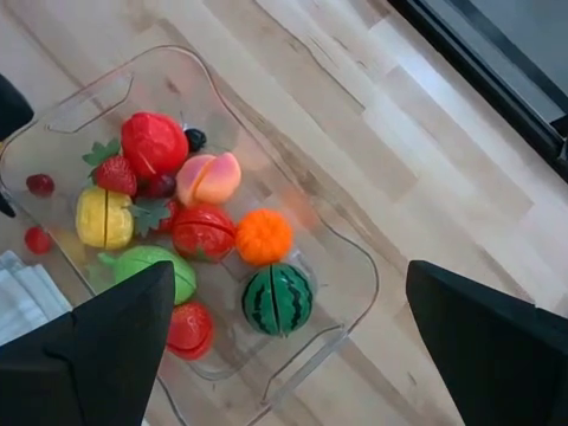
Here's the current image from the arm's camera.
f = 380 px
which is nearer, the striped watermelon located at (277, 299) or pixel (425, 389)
The striped watermelon located at (277, 299) is in front.
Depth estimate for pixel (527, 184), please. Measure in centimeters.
About 45.2 cm.
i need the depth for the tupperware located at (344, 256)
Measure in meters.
Approximately 0.392 m.
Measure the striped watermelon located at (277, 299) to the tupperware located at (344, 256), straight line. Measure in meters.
The distance is about 0.109 m.
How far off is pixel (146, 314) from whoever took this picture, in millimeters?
82 mm or so.
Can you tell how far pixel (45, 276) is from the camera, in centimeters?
Approximately 32.4 cm.
